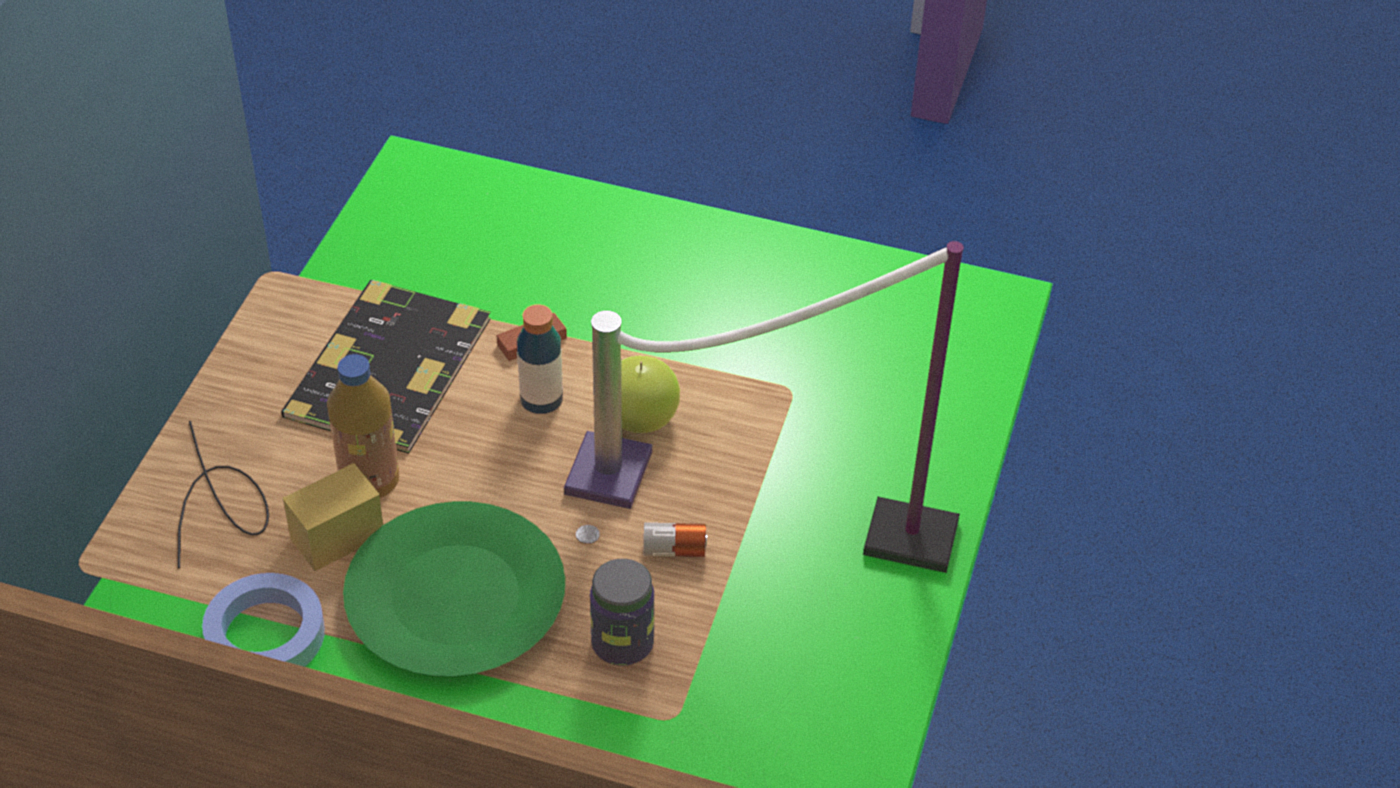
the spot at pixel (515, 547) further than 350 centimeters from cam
Nope
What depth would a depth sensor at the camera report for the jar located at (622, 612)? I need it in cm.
189
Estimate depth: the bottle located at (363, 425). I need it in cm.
200
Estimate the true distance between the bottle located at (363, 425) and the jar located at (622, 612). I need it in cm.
33
